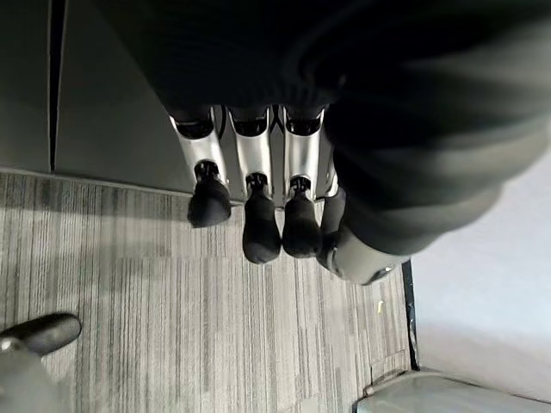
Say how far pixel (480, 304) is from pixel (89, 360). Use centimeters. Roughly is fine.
139

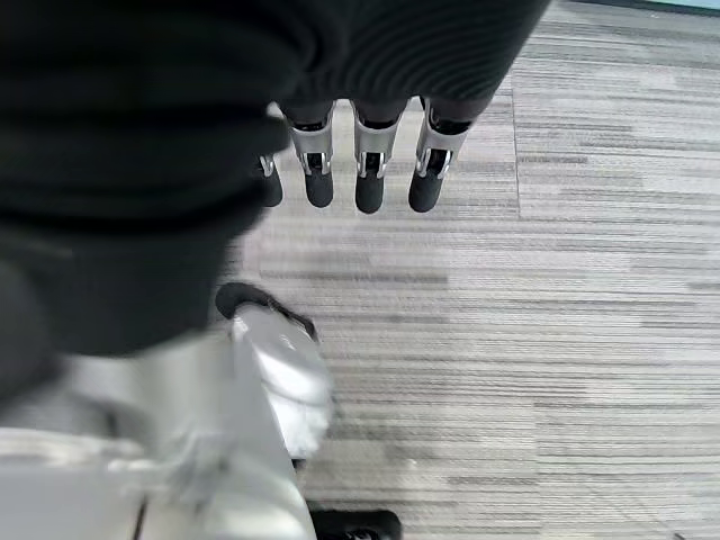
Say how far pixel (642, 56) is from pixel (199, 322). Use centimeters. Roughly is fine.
95

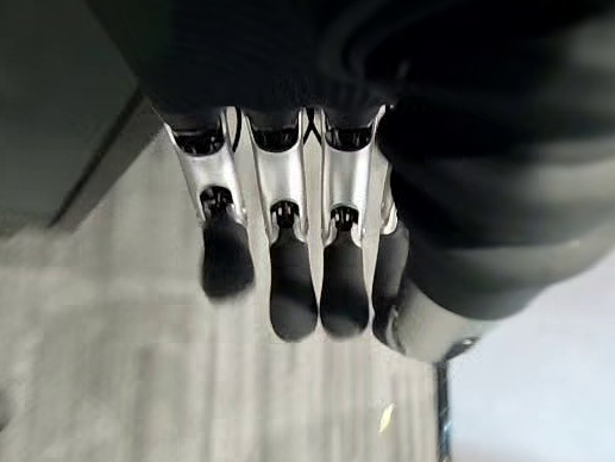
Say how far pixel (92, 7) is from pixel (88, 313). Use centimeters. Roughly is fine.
58

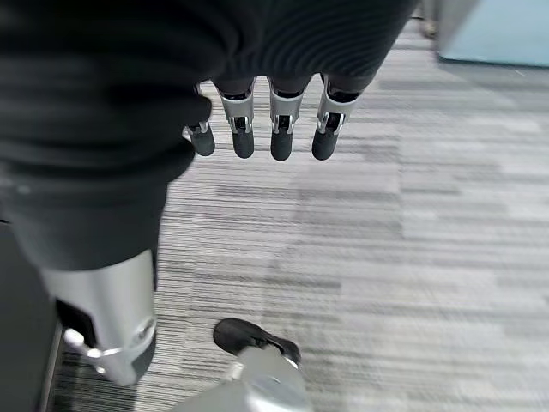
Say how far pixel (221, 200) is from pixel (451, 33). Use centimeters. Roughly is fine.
67

